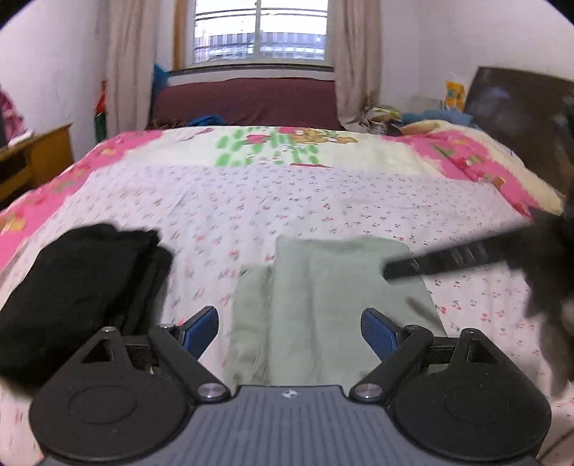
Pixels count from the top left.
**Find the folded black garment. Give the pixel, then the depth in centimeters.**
(75, 286), 17.8 centimeters

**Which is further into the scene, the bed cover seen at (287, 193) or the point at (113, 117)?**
I think the point at (113, 117).

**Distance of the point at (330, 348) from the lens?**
That's 20.2 centimeters.

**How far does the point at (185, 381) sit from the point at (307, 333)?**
The distance is about 15.2 centimeters.

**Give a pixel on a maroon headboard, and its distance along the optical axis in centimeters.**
(248, 98), 189.0 centimeters

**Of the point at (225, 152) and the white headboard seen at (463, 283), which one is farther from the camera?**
This photo doesn't show any white headboard.

